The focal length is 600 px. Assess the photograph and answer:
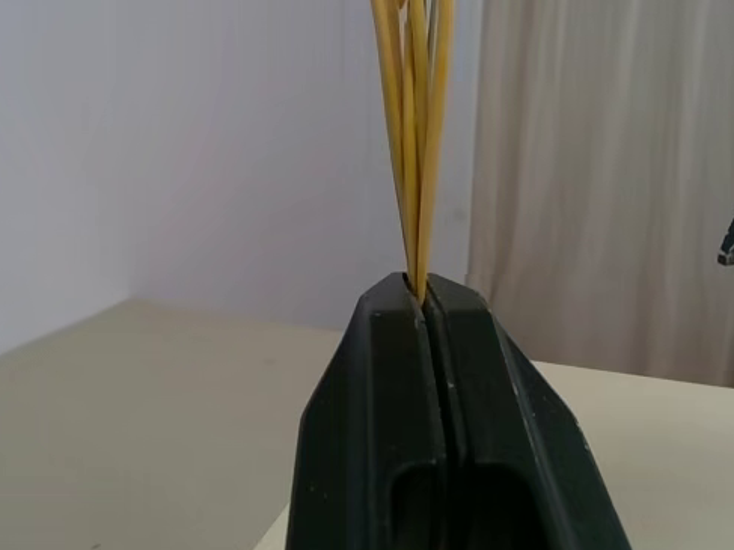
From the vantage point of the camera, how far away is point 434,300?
8.1 centimetres

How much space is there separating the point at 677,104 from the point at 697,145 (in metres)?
0.092

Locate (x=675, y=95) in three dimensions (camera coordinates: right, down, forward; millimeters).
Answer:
(625, -364, 1191)

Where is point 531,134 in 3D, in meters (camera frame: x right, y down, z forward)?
(0.370, -0.317, 1.335)

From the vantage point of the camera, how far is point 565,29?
4.092 feet

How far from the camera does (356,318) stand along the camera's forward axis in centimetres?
7.8

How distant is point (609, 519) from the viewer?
2.34 inches

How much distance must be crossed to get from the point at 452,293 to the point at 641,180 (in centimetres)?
132.5

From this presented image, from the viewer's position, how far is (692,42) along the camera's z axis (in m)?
1.155

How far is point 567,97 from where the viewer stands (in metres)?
1.280

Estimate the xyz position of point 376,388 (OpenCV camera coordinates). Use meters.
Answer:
(0.001, 0.013, 0.067)

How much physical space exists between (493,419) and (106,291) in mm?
798

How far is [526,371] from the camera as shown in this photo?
71 millimetres

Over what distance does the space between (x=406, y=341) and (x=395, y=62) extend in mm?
38

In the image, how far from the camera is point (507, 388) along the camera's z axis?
0.067 meters

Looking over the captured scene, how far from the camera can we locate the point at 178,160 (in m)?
0.839

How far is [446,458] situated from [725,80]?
4.428ft
